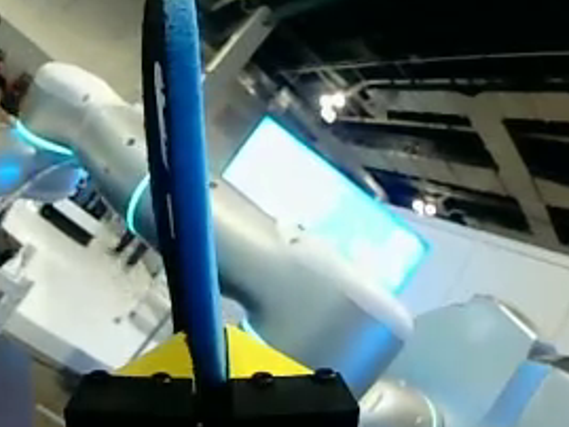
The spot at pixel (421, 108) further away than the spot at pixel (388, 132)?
No
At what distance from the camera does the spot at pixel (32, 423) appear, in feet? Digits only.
2.2
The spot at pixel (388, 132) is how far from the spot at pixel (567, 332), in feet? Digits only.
20.5
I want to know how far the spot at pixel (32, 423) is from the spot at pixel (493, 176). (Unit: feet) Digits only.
24.8
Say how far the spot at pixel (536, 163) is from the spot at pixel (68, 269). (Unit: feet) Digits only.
21.2
